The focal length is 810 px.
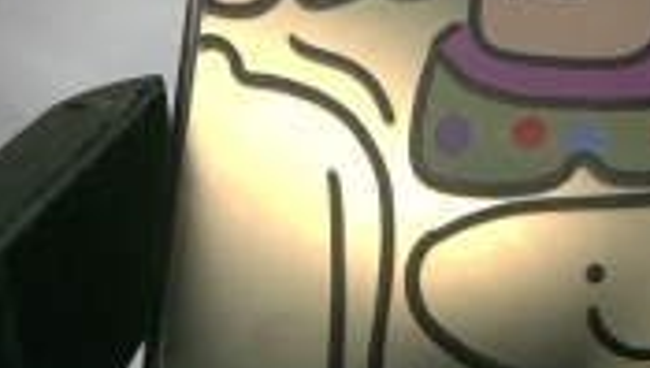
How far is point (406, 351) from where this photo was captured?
0.265 ft

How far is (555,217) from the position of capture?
80 millimetres

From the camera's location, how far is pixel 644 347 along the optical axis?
0.249 ft

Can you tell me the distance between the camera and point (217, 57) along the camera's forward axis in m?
0.091

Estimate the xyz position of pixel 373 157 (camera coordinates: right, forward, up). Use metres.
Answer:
(0.005, 0.085, 0.003)

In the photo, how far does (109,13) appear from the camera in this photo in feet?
0.908

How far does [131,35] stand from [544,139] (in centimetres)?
20.6

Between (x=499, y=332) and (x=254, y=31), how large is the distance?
4.2 cm

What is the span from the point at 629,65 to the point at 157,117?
0.052 m

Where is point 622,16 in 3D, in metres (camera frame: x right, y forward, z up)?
(0.032, 0.083, 0.018)

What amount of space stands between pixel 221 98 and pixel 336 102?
0.041ft

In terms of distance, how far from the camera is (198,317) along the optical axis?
86mm

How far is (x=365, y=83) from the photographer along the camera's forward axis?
8.7cm

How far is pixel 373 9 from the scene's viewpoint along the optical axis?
0.089m

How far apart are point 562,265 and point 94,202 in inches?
1.81

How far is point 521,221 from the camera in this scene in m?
0.081

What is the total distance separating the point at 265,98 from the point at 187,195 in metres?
0.013

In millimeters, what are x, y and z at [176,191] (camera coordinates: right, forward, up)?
(-15, 90, -1)
